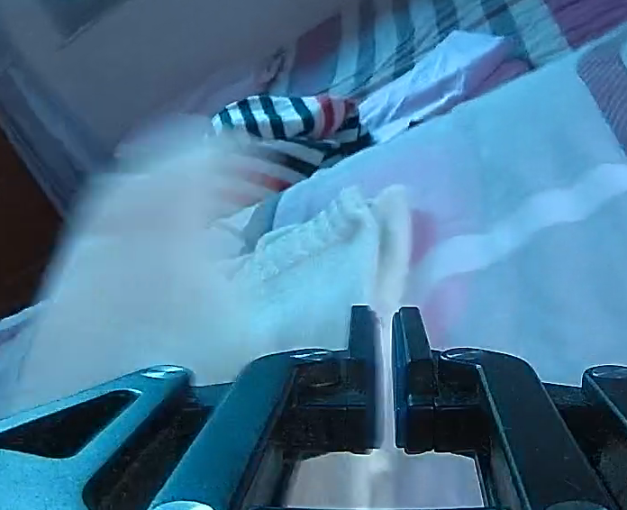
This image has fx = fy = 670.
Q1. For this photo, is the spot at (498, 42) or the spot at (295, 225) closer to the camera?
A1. the spot at (295, 225)

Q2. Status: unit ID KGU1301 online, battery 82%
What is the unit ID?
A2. KGU1301

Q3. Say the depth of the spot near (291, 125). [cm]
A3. 94.6 centimeters

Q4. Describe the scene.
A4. A dark two-jaw gripper is in front of a surface covered with rumpled fabrics. A pale cloth is by the jaws, with a blurry whitish shape to the left. Behind them are a boldly striped cloth and other striped fabric.

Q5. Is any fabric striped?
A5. Yes, some of the fabric has stripes.

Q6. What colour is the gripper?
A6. Black, with a bluish sheen

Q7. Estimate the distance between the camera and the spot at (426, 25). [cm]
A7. 135.4 centimeters

